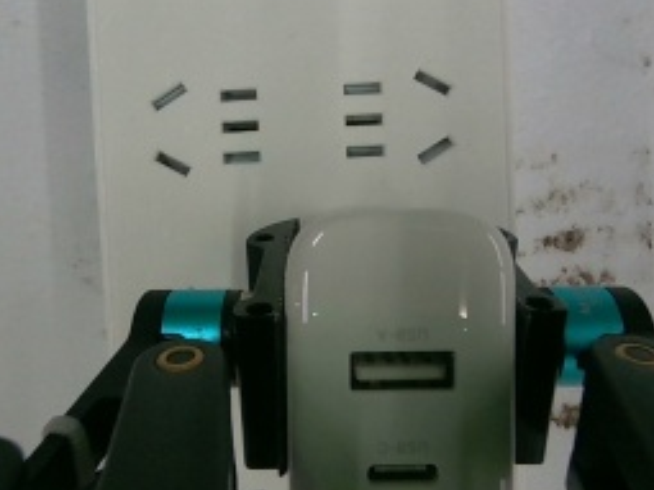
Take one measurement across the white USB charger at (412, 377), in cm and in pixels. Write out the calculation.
Actual size ≈ 3.0 cm
Opposite edges: (288, 377), (511, 377)
Apparent size = 511 - 288 = 223 px
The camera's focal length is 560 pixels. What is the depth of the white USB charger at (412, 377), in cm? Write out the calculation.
Depth = focal length * actual size / apparent size = 560 * 3.0 / 223 = 7.5 cm
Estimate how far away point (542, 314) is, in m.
0.076
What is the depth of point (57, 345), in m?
0.145
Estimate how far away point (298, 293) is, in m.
0.076
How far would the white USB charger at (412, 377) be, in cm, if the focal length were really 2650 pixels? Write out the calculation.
Depth = focal length * actual size / apparent size = 2650 * 3.0 / 223 = 35.7 cm
